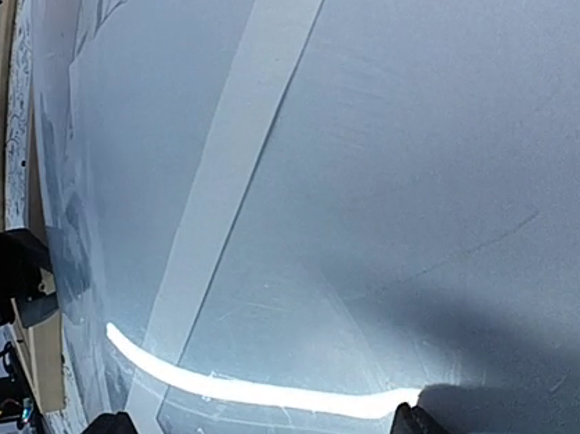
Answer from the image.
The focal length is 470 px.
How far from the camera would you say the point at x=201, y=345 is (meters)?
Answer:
about 0.17 meters
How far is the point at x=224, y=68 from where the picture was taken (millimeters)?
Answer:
about 144 millimeters
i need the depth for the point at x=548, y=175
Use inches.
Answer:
about 3 inches
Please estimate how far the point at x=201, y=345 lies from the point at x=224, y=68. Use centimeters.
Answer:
about 10 centimeters
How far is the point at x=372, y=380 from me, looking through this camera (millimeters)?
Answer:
about 109 millimeters
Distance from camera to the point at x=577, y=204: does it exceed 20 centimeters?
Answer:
no
